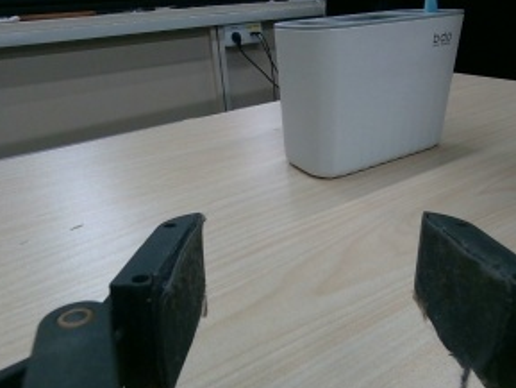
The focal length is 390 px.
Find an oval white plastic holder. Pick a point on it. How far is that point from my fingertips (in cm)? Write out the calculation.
Where the fingertips would meet: pixel (313, 236), depth ≈ 11.4 cm
Oval white plastic holder: pixel (365, 63), depth ≈ 26.8 cm
Ahead = object depth - fingertip depth = 26.8 - 11.4 = 15.4 cm
Right of the fingertips ≈ 4.9 cm
Down from the fingertips ≈ -11.0 cm
Straight-line distance = sqrt(ahead^2 + right^2 + down^2) = sqrt(15.4^2 + 4.9^2 + (-11.0)^2) = 19.5 cm
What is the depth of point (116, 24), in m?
1.29
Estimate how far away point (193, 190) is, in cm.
30.5
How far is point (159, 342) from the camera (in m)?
0.07
